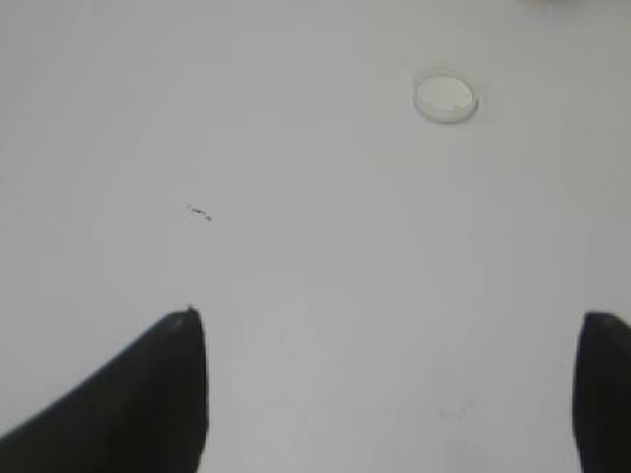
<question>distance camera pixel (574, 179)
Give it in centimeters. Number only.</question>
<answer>40</answer>
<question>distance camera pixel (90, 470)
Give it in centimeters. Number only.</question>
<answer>8</answer>
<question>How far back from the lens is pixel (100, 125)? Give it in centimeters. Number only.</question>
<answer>42</answer>
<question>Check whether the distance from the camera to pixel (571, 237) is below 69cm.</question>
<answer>Yes</answer>
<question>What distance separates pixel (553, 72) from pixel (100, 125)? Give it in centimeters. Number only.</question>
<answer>27</answer>
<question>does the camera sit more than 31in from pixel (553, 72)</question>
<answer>No</answer>
